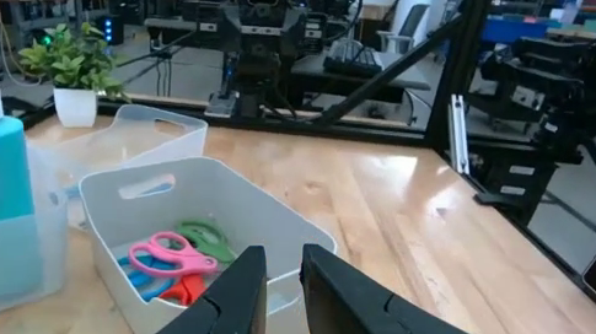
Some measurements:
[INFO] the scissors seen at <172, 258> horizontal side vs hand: left
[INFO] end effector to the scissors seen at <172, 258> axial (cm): 21.2
